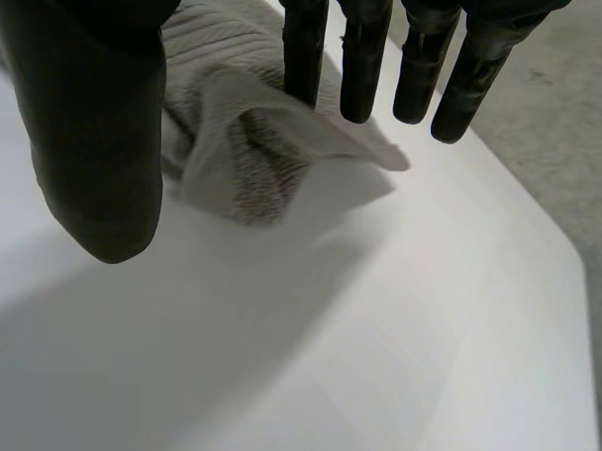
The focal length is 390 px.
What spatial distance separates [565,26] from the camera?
0.496 meters

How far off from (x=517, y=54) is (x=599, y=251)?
301mm

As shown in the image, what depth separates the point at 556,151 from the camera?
544 mm

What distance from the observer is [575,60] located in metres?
0.502

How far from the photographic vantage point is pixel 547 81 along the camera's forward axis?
0.525 metres

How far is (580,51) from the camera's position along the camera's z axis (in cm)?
49.7

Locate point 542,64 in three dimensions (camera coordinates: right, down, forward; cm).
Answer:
(32.5, -21.7, 52.2)

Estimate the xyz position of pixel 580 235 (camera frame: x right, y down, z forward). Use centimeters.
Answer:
(40.2, 1.5, 56.0)

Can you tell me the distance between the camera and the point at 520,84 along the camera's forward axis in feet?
1.779

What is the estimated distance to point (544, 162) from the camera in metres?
0.556

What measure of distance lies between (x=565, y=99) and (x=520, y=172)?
11.1cm

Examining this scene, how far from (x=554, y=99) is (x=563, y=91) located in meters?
0.013

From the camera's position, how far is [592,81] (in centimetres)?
49.9

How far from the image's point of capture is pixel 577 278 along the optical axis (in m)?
0.466

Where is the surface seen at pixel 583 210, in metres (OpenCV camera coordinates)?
(0.398, -0.022, 0.549)

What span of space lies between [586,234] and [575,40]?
0.867 ft
